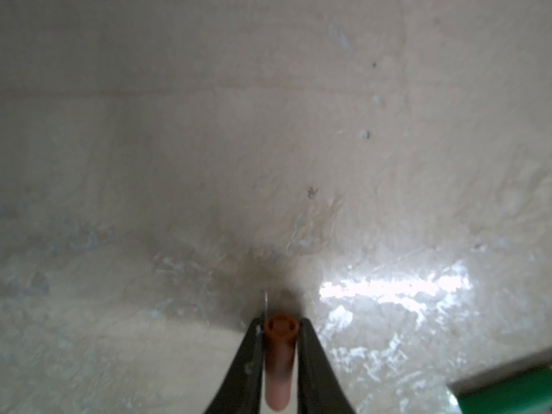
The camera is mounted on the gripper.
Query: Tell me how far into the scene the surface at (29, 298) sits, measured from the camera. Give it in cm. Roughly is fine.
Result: 10
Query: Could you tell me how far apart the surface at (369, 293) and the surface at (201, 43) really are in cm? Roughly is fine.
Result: 10
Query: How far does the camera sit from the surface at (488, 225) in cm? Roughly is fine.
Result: 8
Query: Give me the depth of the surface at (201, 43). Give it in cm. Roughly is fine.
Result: 7
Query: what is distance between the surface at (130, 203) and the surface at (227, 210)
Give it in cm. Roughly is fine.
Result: 3
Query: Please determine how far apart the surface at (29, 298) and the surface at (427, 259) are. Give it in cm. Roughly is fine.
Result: 16
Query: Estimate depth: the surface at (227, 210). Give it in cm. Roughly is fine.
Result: 8
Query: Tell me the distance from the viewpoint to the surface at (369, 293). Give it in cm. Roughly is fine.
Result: 9
